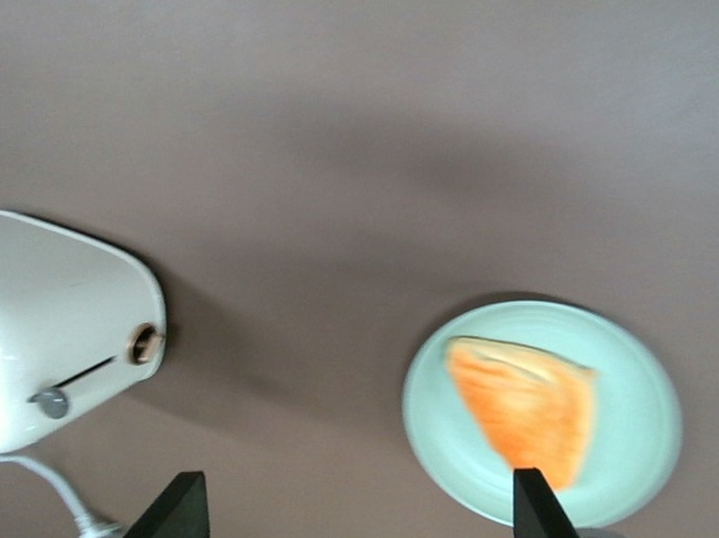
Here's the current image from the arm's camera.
Euclidean distance to the toaster button near (50, 401) from fingertips (m): 0.318
